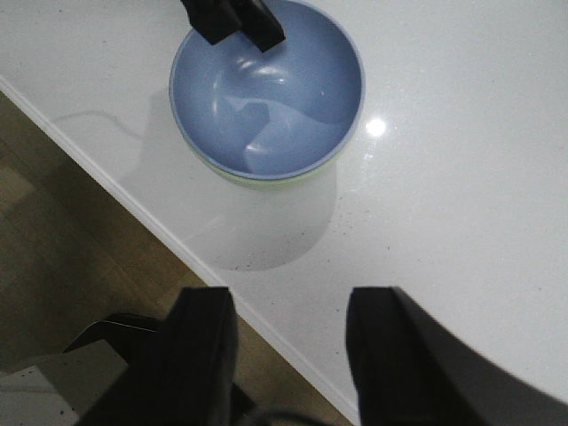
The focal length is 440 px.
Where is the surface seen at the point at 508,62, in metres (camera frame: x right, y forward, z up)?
(0.206, 0.399, 0.127)

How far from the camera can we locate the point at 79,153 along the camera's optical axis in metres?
0.38

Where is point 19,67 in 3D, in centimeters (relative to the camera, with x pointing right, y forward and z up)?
(-24.3, 40.8, 12.5)

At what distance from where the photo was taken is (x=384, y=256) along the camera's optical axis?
1.099ft

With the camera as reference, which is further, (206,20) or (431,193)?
(431,193)

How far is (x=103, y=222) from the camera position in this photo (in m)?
1.28

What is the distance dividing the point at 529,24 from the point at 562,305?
263 mm

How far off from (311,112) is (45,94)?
0.24 meters

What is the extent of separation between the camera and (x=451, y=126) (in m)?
0.38

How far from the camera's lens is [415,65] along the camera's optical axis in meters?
0.40

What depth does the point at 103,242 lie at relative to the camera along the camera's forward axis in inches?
49.59

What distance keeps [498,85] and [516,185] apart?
97mm

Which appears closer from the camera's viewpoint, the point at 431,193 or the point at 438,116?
the point at 431,193

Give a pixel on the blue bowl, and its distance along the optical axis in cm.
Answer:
(293, 80), 35.9 cm

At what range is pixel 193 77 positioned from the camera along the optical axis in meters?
0.32

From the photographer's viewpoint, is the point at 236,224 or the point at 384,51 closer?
the point at 236,224

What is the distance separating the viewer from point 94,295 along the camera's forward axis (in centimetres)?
120.7

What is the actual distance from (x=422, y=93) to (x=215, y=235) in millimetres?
220
